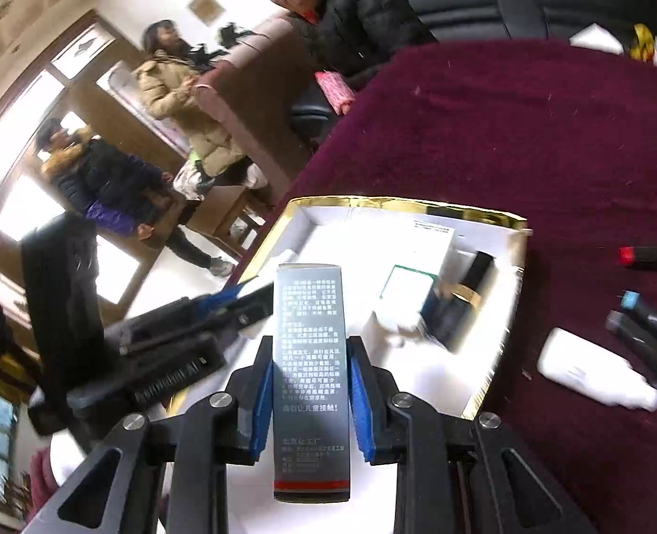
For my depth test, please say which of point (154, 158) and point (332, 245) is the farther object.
Point (154, 158).
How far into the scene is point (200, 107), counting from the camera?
105.5 centimetres.
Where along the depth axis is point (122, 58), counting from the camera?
166.9 centimetres.
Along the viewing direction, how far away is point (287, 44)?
104.5 centimetres.
